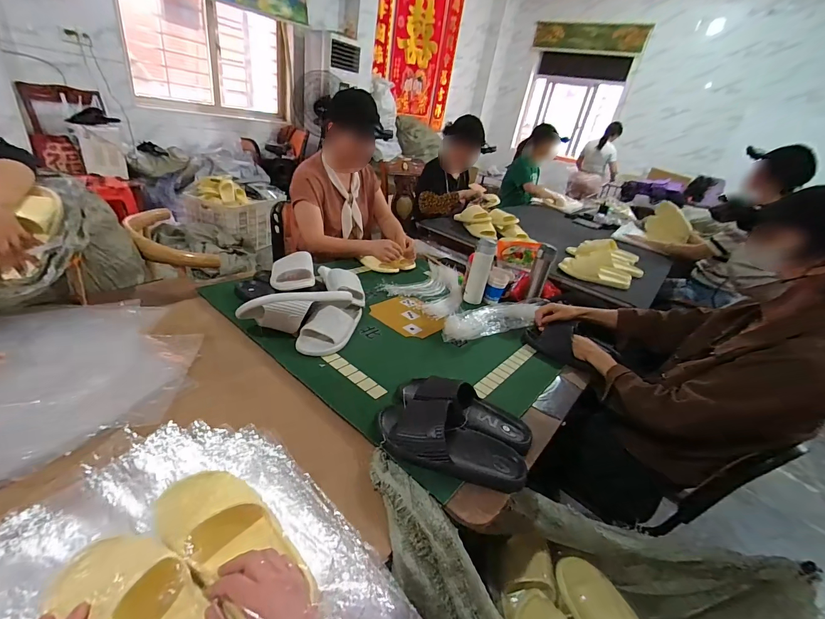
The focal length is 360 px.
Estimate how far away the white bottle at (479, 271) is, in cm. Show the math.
Opposite edges: (487, 237), (469, 304)
Actual span ≈ 23.4 cm
Apparent span = √((487 − 469)² + (304 − 237)²) = 69 px
Depth = focal length × actual span ÷ apparent span = 360 × 23.4 ÷ 69 = 122.1 cm
